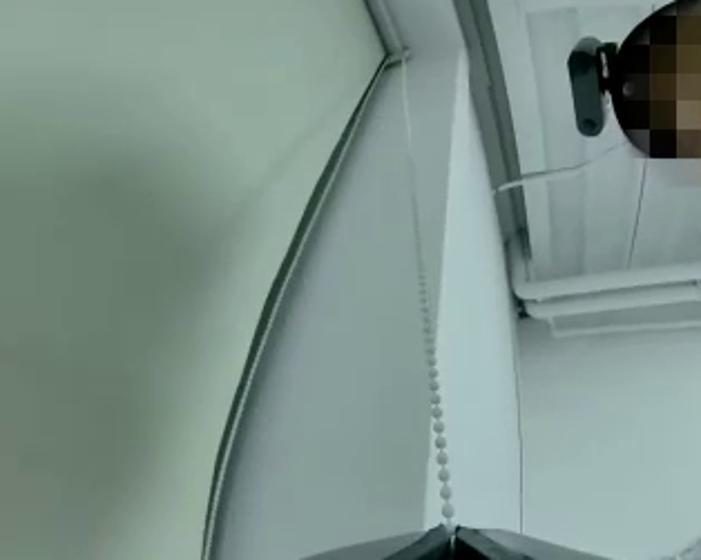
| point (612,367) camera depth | 142.1 cm |
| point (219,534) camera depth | 24.5 cm |
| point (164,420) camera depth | 27.8 cm |
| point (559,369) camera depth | 156.9 cm |
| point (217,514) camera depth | 26.0 cm |
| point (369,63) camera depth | 87.0 cm |
